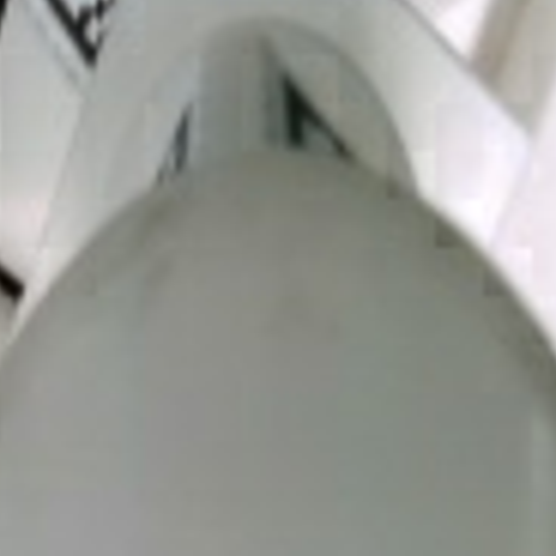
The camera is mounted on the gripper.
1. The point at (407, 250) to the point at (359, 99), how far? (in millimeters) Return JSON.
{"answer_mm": 51}
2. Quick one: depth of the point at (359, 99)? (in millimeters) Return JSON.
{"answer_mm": 118}
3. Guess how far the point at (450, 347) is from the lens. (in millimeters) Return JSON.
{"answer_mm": 66}
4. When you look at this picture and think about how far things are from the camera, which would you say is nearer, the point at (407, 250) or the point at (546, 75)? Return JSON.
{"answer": "point at (407, 250)"}
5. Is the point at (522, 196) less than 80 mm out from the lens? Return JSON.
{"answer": false}
